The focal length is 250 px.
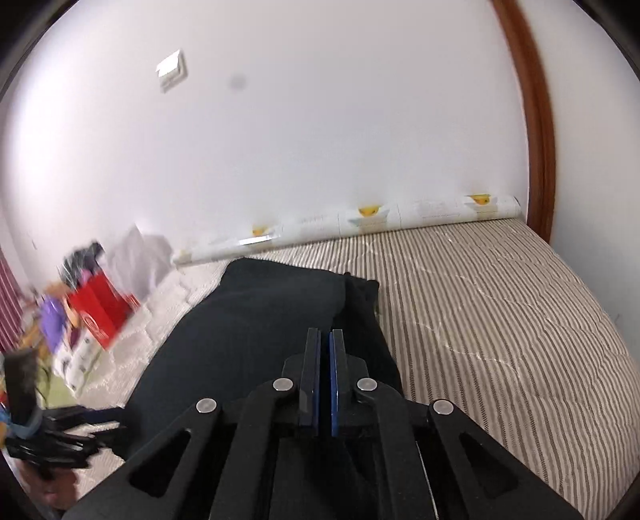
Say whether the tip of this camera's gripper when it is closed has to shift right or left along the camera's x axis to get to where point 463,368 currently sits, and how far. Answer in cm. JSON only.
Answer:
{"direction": "right", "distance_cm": 14.4}

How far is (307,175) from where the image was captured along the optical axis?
19.48 inches

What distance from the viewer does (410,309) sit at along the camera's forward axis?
1.014 feet

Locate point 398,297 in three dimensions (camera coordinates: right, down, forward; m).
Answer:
(0.106, 0.041, 0.337)

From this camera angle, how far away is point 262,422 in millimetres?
60

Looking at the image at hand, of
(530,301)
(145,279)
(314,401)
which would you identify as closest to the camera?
(314,401)

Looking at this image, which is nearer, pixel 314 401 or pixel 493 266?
pixel 314 401

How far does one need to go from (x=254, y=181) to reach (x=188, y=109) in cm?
24.8

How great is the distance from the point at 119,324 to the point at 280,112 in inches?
30.68

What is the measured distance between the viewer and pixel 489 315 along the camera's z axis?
0.259 metres

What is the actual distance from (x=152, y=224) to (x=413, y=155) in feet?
2.314

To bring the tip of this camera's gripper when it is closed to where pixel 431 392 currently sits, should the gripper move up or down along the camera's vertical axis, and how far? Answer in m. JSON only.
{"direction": "down", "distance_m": 0.084}

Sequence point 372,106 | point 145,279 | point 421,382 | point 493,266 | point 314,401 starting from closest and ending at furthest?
point 314,401 < point 421,382 < point 493,266 < point 372,106 < point 145,279

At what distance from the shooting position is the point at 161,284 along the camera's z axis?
583 mm

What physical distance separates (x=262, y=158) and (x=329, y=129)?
0.503 feet

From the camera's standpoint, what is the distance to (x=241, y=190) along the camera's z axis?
0.527 meters

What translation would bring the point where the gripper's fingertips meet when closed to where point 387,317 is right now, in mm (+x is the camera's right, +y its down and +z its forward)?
(81, 28, 179)

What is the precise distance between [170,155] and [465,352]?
0.697 metres

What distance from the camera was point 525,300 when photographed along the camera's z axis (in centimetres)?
25.6

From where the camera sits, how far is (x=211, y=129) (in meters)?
0.454

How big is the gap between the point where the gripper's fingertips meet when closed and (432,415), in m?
0.076

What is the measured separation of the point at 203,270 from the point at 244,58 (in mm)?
505

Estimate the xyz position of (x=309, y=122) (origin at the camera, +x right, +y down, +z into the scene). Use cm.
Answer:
(-2.5, -28.4, 43.4)

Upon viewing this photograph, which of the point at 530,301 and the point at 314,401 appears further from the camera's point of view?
the point at 530,301

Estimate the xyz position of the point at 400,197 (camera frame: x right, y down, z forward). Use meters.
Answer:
(0.163, -0.145, 0.494)

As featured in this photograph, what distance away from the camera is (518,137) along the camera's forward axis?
36.4 cm
